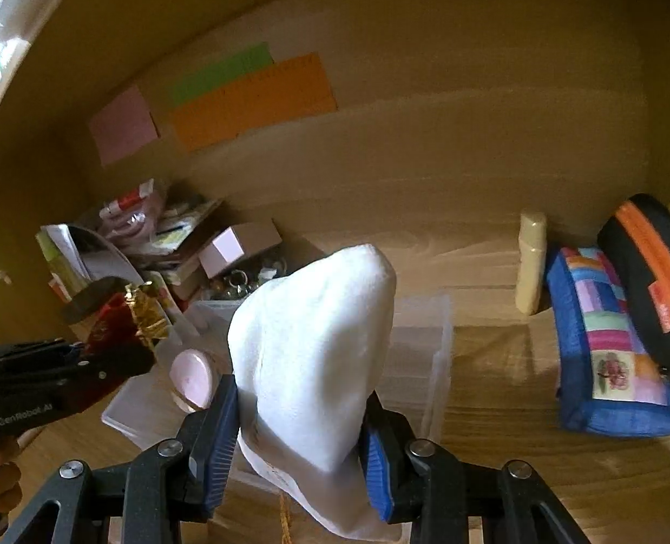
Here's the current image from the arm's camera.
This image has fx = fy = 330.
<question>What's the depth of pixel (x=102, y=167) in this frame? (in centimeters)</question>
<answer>42.9</answer>
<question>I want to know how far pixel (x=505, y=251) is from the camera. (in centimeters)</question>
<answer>32.2</answer>
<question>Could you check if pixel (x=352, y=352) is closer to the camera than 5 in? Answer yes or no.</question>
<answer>Yes.</answer>
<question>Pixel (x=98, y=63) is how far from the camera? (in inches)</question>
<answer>8.2</answer>
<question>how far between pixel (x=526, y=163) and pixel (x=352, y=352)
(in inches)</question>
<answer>10.9</answer>
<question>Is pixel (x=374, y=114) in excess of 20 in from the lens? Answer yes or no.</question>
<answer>No.</answer>
